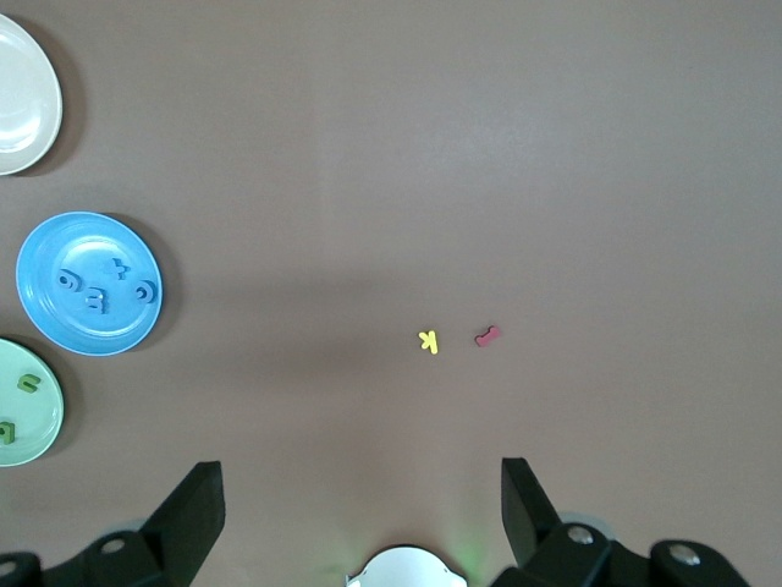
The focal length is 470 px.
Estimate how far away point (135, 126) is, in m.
0.615
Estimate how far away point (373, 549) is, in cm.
73.4
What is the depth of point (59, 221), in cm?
62.1
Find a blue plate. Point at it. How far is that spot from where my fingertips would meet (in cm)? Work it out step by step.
Where the fingertips would meet: at (362, 467), depth ≈ 16.4 cm
Blue plate: at (88, 275), depth ≈ 64.7 cm
Forward = object depth - fingertip depth = 64.7 - 16.4 = 48.3 cm
Right of the fingertips ≈ -41.0 cm
Down from the fingertips ≈ -8.7 cm
Straight-line distance = √(forward² + right² + down²) = √(48.3² + (-41.0)² + (-8.7)²) = 63.9 cm
